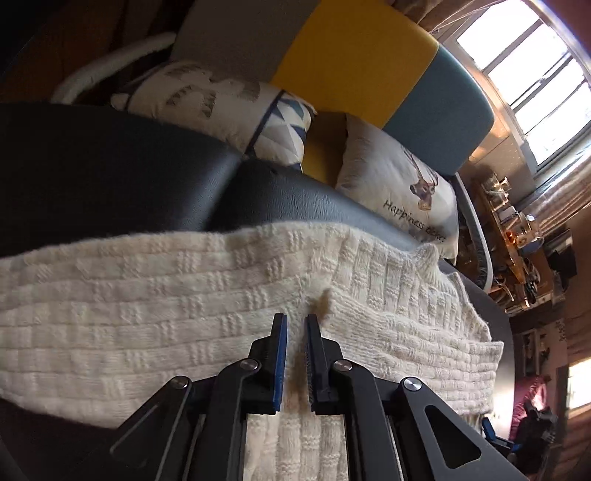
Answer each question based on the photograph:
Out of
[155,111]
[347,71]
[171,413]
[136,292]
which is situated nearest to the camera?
[171,413]

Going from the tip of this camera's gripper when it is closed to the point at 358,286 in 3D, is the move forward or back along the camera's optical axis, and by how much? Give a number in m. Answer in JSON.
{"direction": "forward", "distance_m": 0.055}

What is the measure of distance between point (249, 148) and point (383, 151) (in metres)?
0.354

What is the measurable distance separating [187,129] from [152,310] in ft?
0.639

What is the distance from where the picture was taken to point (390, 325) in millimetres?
182

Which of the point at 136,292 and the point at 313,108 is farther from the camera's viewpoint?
the point at 313,108

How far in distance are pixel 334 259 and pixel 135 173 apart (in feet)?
0.623

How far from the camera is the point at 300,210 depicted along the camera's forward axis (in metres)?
0.212

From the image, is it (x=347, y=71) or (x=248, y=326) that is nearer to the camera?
(x=248, y=326)

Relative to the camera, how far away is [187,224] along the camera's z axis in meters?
0.158

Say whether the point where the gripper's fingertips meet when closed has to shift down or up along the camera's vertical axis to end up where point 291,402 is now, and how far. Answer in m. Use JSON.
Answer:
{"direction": "down", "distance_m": 0.055}

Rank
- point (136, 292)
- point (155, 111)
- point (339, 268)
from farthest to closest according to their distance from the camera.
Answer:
point (155, 111) > point (339, 268) > point (136, 292)

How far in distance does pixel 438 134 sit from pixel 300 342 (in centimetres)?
81.7

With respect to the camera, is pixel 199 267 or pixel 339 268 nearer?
pixel 199 267

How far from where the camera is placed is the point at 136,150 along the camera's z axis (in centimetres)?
16.1

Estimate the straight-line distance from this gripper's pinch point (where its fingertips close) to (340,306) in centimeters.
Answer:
4.8

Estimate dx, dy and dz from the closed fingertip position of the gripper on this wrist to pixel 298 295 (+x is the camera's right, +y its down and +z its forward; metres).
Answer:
(0.003, -0.010, 0.023)

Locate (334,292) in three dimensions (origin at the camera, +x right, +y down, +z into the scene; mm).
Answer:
(30, 25, 167)

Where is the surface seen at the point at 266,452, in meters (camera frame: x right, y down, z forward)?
(-0.017, 0.116, 0.100)

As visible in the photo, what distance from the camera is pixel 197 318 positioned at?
4.79 inches

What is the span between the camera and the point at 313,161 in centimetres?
55.5

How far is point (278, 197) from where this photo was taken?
0.208 meters

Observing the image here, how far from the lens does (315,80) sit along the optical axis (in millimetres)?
508

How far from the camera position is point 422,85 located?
0.466m

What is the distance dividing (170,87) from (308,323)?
0.525 m

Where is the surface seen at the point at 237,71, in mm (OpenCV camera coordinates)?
(-157, -512, 451)
